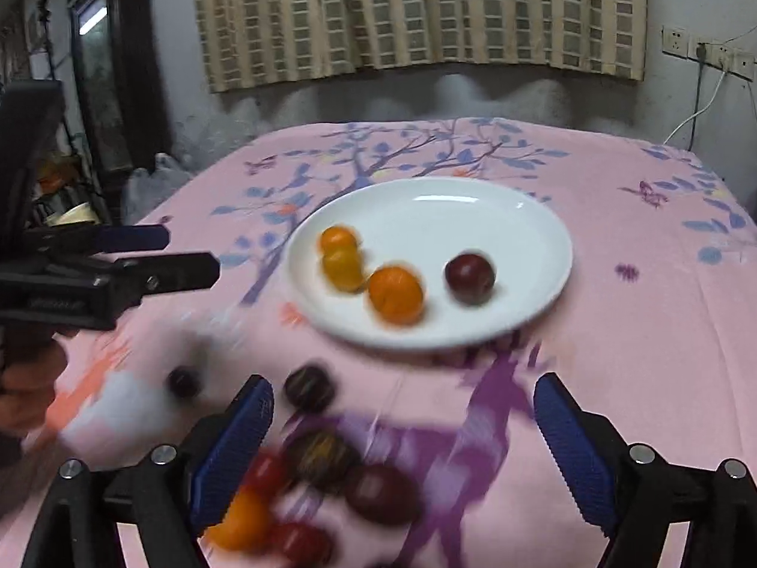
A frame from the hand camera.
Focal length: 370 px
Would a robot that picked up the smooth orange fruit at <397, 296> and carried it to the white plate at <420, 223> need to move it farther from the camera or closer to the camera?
farther
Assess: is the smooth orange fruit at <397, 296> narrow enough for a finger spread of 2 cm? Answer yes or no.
No.
